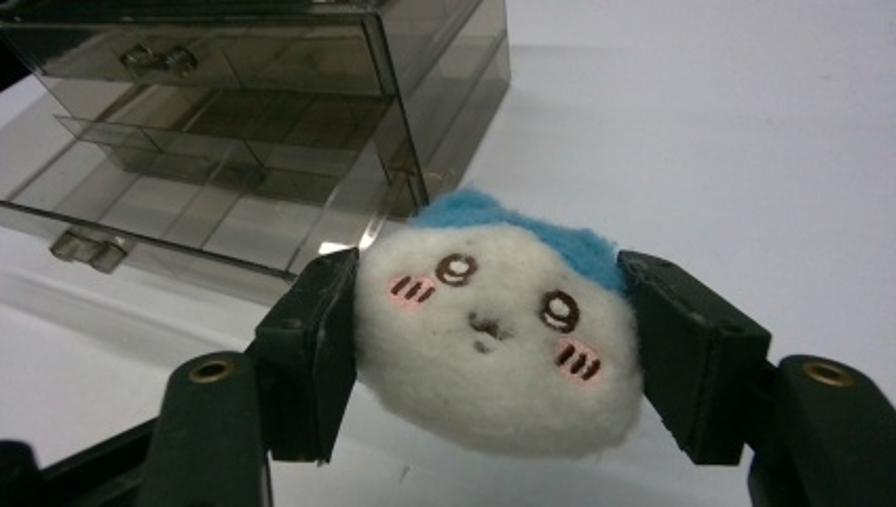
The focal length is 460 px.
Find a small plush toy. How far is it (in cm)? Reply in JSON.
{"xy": [495, 339], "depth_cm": 7.0}
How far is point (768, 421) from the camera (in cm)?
6.3
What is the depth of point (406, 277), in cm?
7.7
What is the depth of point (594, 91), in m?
0.278
